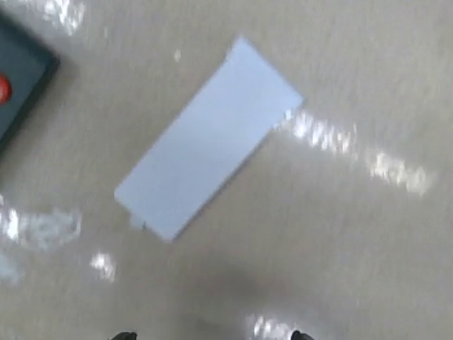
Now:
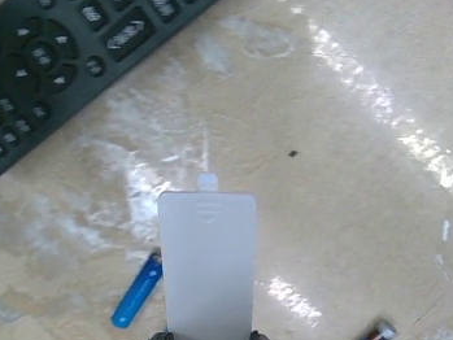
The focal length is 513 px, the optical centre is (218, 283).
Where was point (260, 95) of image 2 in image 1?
[66, 286]
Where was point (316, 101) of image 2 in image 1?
[133, 273]
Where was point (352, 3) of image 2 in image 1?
[127, 156]
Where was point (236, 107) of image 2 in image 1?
[45, 306]
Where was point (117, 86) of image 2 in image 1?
out of view
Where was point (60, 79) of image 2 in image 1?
out of view
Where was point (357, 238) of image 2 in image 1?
out of view
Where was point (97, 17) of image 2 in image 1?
out of view
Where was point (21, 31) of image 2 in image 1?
out of view
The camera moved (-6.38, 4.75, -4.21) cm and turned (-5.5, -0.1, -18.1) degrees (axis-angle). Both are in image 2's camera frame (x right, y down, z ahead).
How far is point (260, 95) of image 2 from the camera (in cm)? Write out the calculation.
In image 1: (66, 286)
Lens distortion: small
Without the rotation = (66, 286) rotated by (5.5, 0.1, 18.1) degrees = (80, 190)
Parallax in x = 80 - 260 = -180 px
Pixels from centre = 80 - 218 = -138 px
Depth = (focal length * move right - pixels from centre * move ahead) / parallax = (513 * (-6.38) - (-138) * (-4.21)) / (-180) = (-3272.94 - 580.98) / (-180) = -3853.92 / (-180) = 21.4 cm
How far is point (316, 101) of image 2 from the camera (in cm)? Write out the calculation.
In image 1: (133, 273)
Lens distortion: small
Without the rotation = (133, 273) rotated by (5.5, 0.1, 18.1) degrees = (148, 198)
Parallax in x = 148 - 316 = -168 px
Pixels from centre = 148 - 218 = -70 px
Depth = (focal length * move right - pixels from centre * move ahead) / parallax = (513 * (-6.38) - (-70) * (-4.21)) / (-168) = (-3272.94 - 294.7) / (-168) = -3567.64 / (-168) = 21.2 cm
